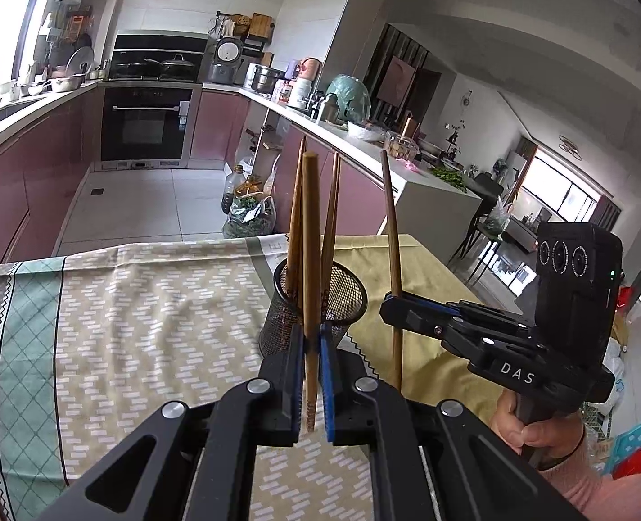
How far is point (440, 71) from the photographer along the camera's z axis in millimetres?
3471

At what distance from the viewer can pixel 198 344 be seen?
0.26 m

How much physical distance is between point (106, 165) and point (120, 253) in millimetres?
2273

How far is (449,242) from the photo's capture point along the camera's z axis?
1.22 meters

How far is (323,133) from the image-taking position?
108.5 cm

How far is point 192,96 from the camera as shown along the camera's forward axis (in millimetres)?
1794

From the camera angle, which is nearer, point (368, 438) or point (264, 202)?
point (368, 438)

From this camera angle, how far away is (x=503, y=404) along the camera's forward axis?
156 millimetres

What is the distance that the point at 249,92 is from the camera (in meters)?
1.79

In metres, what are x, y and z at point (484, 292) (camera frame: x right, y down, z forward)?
(1.970, 0.375, 2.908)

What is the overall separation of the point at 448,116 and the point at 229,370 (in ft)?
17.02

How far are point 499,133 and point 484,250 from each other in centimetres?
367.2

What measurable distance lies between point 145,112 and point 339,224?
6.268 feet

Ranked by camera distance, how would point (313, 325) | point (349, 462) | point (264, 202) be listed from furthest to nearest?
point (264, 202)
point (349, 462)
point (313, 325)

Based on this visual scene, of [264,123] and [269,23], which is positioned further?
[269,23]

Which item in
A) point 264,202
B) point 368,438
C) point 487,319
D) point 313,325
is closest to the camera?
point 368,438

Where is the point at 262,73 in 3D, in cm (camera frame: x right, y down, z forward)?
(-43.2, -144.9, 175.7)

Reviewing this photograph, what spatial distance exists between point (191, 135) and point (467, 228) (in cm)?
220.1

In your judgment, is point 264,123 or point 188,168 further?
point 188,168

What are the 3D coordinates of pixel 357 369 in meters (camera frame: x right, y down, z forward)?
(0.014, 0.040, 0.095)

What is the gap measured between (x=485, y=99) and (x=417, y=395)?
591.0cm

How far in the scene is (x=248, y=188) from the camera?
65.14 inches

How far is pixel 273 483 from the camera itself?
17.6 centimetres
